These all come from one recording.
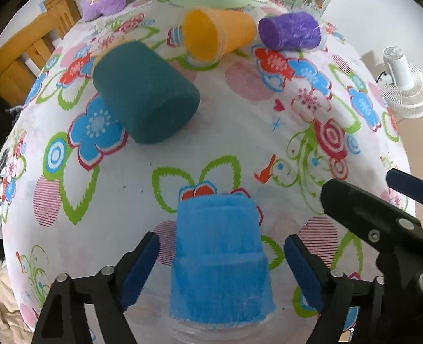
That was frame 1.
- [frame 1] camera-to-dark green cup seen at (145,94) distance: 4.4 in.
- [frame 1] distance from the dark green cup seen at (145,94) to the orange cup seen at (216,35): 4.0 in.
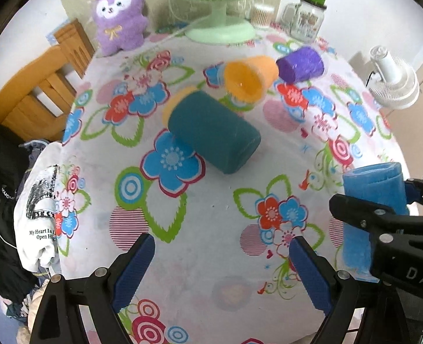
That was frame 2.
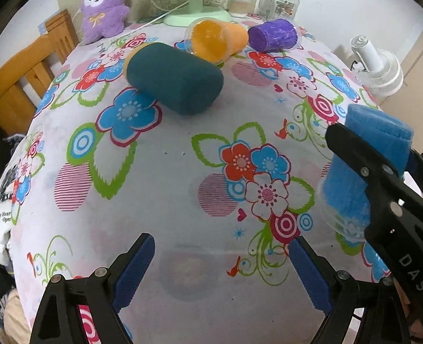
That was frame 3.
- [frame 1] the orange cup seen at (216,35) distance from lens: 5.5 in.
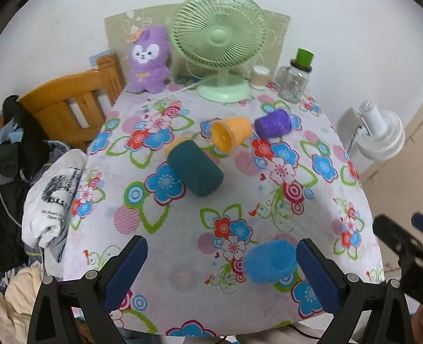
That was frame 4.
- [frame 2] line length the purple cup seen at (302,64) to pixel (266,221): 10.5 in.
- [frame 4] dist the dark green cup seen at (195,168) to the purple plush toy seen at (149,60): 15.7 in.
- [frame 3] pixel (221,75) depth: 6.5 in.
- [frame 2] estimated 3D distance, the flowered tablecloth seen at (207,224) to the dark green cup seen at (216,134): 4.1 in.
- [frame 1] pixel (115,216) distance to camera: 5.5 in.
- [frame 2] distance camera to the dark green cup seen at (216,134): 7.3 in.
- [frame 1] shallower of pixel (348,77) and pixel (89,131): Pixel (89,131).
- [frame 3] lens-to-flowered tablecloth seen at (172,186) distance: 6.1 in.
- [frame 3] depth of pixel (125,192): 6.0 in.
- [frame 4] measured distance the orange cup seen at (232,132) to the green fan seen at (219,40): 8.4 in.
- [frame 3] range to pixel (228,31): 7.2 in.
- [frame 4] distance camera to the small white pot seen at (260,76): 20.8 in.
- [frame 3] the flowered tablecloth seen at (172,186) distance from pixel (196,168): 1.1 in.
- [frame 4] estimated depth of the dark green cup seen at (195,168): 12.1 in.
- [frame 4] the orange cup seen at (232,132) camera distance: 13.5 in.
